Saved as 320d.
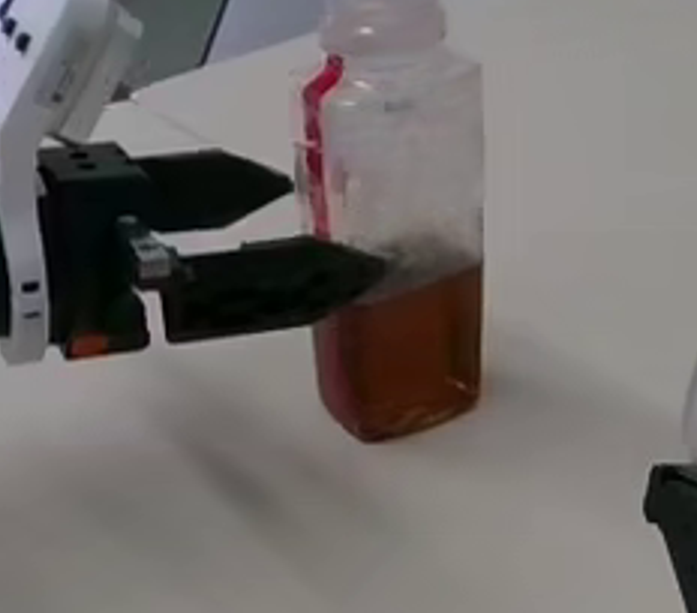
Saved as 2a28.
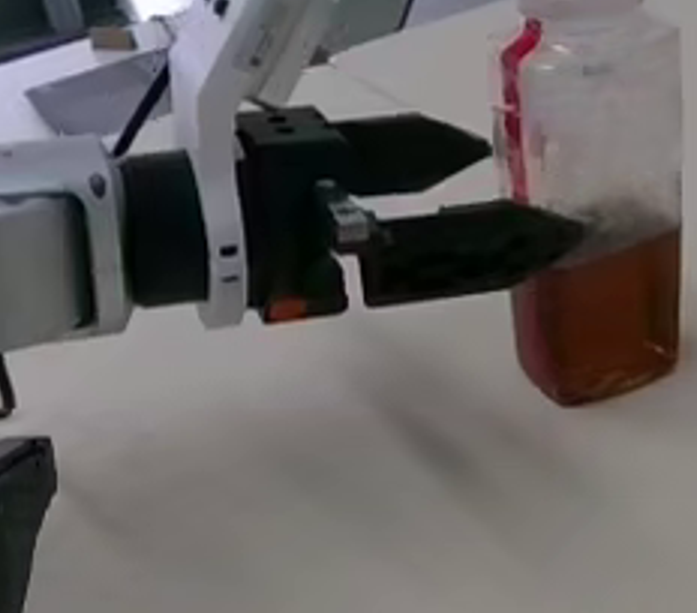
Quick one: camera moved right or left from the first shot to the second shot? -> left
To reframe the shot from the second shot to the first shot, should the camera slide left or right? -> right
